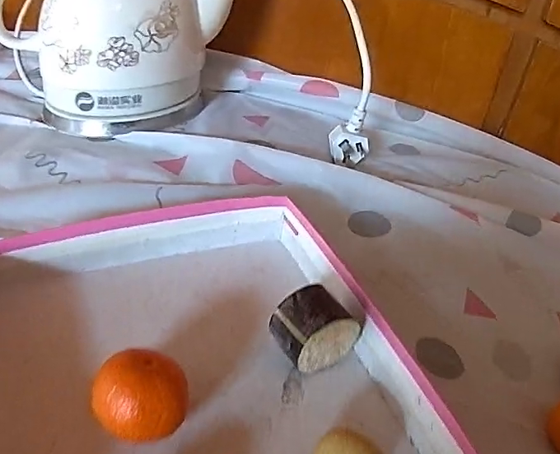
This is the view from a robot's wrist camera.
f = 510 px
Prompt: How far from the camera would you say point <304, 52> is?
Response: 49.7 centimetres

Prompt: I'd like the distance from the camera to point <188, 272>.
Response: 27.3 centimetres

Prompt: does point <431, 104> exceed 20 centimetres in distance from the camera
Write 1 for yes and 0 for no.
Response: 1

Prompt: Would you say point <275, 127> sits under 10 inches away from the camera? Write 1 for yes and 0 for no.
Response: 0

